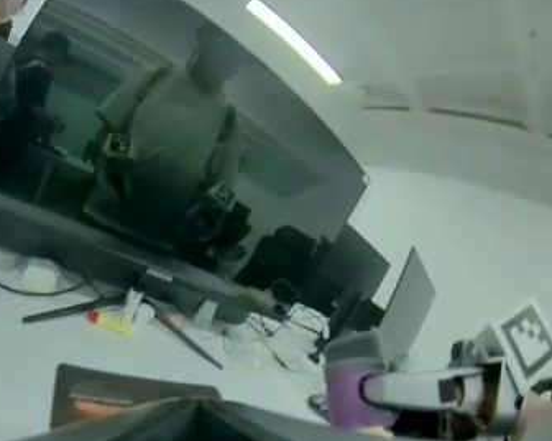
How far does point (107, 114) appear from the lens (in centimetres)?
25.5

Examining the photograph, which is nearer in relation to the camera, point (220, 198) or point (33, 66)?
point (33, 66)

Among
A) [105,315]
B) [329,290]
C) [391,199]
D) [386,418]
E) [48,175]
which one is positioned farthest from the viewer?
[391,199]

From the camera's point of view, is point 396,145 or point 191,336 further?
point 396,145

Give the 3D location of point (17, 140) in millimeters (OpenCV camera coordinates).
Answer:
(-287, -118, 192)

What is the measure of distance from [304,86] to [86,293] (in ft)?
12.437

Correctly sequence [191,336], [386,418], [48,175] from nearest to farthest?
[386,418]
[48,175]
[191,336]

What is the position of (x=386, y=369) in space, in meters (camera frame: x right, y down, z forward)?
(0.102, 0.119, 0.193)

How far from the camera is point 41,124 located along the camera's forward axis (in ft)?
0.683

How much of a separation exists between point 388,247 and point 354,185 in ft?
8.532

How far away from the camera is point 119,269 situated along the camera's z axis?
15.07 inches

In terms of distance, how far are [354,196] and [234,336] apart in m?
0.409

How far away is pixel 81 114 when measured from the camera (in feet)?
0.772

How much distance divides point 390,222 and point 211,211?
3.011m

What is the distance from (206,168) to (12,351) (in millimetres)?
339

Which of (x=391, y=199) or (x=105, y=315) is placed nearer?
(x=105, y=315)

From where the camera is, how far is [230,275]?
0.417 meters

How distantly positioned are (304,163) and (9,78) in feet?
1.458

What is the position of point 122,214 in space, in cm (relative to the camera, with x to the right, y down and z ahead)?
(-19.9, -1.5, 28.9)

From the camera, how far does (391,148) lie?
11.576ft

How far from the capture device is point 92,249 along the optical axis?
10.72 inches

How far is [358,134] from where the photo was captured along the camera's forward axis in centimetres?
400.7

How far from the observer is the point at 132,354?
10.53 inches
